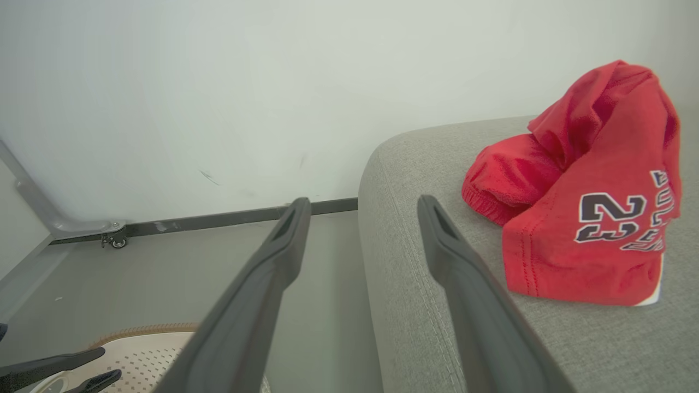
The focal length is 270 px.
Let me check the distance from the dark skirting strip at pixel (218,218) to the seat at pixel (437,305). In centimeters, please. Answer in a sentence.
The actual distance between the dark skirting strip at pixel (218,218) and the seat at pixel (437,305) is close to 81 centimeters.
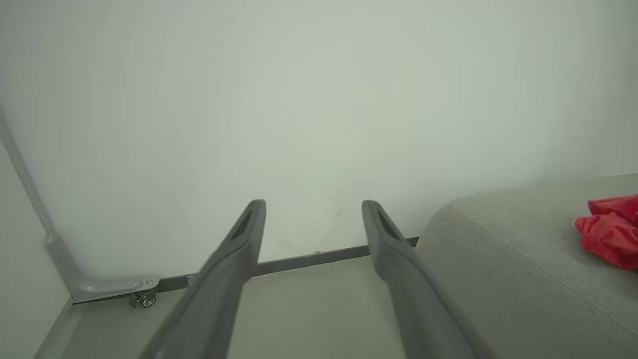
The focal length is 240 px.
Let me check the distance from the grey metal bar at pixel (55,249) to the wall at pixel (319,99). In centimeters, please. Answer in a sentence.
The actual distance between the grey metal bar at pixel (55,249) and the wall at pixel (319,99) is close to 76 centimeters.
